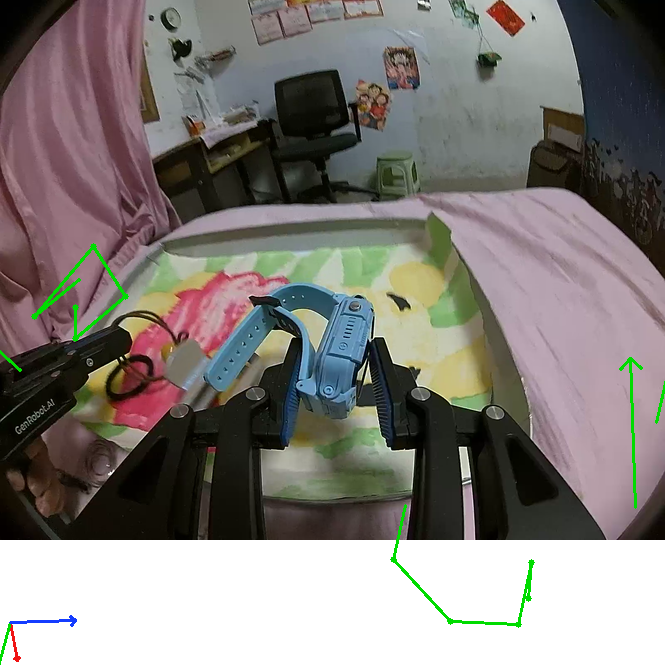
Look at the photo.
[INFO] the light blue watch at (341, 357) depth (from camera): 8.8 cm.
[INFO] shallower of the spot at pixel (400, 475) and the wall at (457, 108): The spot at pixel (400, 475).
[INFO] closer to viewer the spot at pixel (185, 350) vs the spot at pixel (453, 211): The spot at pixel (185, 350).
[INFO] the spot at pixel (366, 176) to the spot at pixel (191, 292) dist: 186.7 cm.
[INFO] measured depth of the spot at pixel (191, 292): 24.2 cm.
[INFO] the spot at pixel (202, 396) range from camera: 11.6 cm.
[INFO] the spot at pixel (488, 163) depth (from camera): 171.0 cm.
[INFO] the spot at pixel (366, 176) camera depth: 186.8 cm.
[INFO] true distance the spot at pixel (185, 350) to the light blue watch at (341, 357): 9.8 cm.
